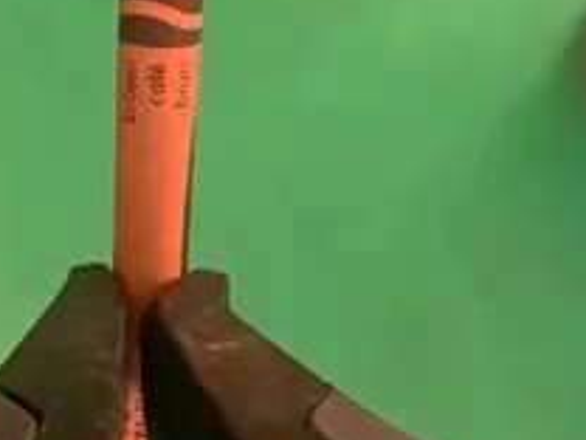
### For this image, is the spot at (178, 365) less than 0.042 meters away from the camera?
nope

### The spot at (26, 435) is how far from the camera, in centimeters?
6.5 centimeters

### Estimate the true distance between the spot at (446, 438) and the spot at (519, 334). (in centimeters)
4.1 centimeters

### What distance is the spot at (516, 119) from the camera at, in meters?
0.333 meters

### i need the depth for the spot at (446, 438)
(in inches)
12.1 inches

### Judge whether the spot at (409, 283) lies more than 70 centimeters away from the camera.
nope

